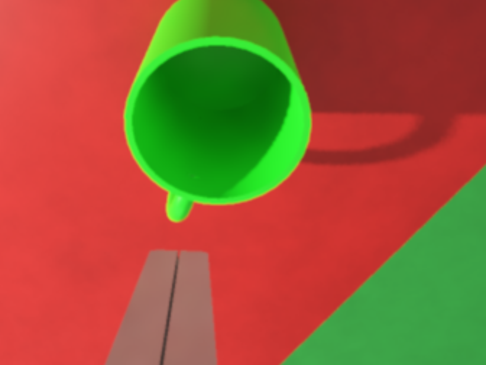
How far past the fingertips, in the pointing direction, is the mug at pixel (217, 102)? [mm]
Looks like 181 mm.

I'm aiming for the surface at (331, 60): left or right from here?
The surface at (331, 60)? right.

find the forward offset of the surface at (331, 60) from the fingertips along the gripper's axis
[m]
About 0.186 m, forward only.

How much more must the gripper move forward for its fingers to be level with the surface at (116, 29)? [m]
0.186 m ahead.

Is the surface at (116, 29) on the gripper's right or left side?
Left, I think.

